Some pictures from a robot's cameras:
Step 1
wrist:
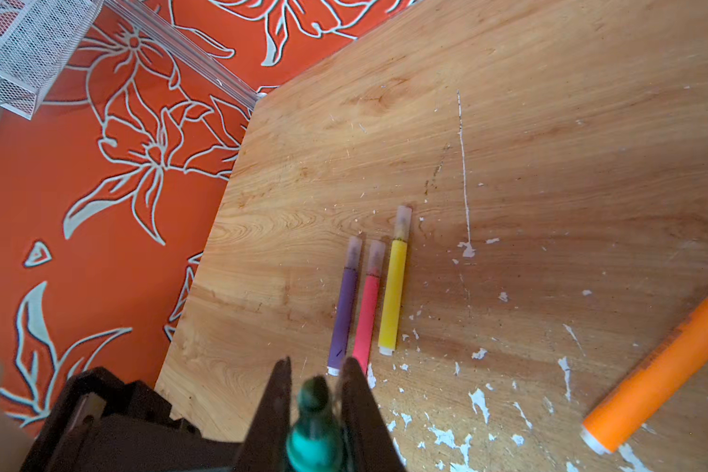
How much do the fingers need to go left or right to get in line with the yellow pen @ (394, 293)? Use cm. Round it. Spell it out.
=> eight centimetres right
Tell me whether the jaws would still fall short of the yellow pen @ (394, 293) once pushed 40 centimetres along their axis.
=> no
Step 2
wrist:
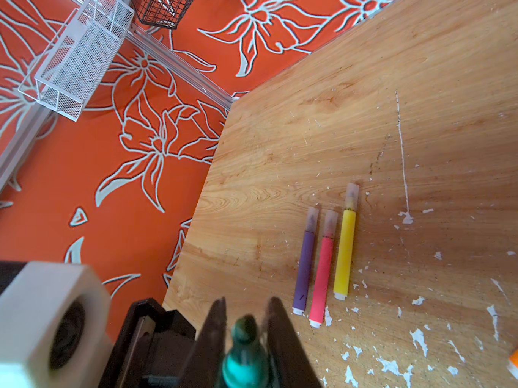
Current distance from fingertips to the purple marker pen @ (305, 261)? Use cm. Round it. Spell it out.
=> twenty-seven centimetres
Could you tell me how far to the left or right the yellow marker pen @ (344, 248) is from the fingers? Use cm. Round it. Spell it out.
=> twelve centimetres right
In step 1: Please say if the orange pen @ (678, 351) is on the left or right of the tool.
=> right
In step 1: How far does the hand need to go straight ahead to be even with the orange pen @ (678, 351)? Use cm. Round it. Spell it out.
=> five centimetres
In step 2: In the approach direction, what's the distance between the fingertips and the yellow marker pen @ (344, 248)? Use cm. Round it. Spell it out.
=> seventeen centimetres
